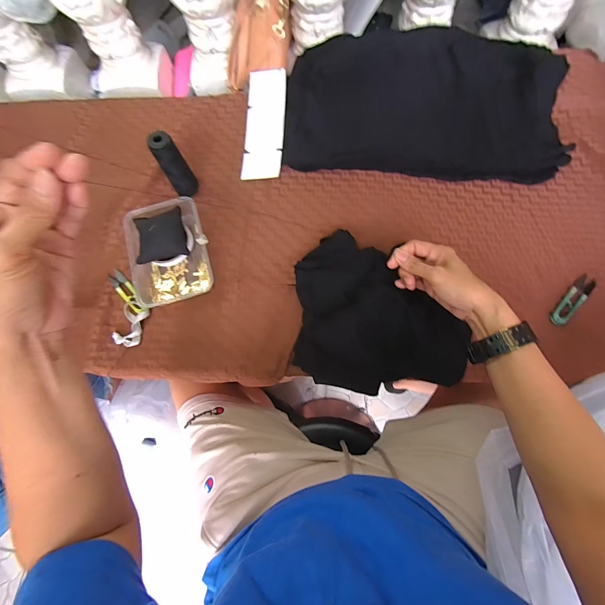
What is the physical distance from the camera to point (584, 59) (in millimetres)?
573

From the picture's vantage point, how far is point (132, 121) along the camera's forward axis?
609 mm

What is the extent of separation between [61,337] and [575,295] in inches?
25.53

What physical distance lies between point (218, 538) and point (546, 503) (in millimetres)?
395

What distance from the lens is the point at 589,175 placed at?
0.526 meters

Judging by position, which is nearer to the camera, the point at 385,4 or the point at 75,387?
the point at 75,387

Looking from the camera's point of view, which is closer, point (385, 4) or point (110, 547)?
point (110, 547)

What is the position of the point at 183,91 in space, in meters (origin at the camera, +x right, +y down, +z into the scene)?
(-0.286, -0.510, 0.747)

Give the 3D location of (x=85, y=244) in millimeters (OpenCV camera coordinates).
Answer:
(-366, -97, 526)

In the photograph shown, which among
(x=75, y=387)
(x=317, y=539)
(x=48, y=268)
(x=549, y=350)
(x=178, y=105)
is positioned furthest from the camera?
(x=178, y=105)

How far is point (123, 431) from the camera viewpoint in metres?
0.724

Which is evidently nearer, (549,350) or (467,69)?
(549,350)

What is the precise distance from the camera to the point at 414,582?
0.864ft

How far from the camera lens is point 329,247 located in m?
0.486

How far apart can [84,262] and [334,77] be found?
0.553 metres

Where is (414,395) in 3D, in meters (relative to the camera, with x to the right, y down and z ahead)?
(0.386, 0.318, 1.068)

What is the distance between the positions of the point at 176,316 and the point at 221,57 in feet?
1.796

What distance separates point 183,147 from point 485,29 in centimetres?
67.5

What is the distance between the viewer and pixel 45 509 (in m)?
0.254

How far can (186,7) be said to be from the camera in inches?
21.19

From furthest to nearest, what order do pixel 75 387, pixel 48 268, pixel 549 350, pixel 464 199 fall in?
pixel 464 199 > pixel 549 350 > pixel 75 387 > pixel 48 268

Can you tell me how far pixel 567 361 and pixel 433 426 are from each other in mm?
224

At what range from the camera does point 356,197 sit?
1.805ft
